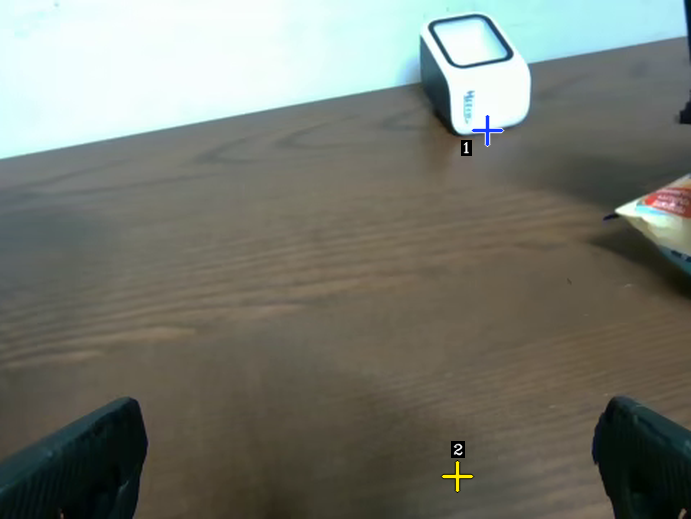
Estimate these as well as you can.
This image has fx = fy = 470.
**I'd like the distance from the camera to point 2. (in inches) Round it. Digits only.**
9

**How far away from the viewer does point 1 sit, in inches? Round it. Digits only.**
19

